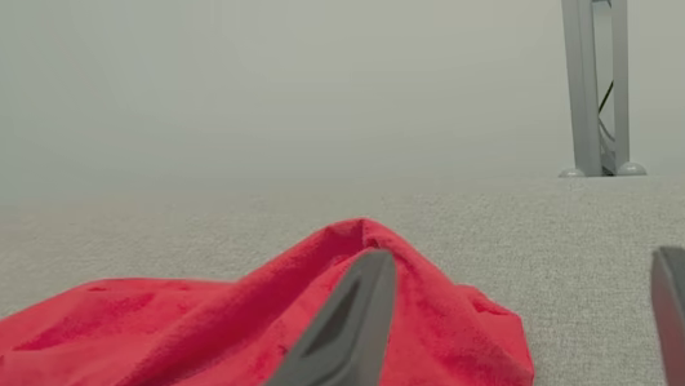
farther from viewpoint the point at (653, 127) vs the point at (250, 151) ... the point at (250, 151)
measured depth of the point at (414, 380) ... 24.5 cm
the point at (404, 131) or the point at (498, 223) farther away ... the point at (404, 131)
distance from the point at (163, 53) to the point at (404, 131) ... 31.6 cm
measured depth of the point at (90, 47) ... 92.1 cm
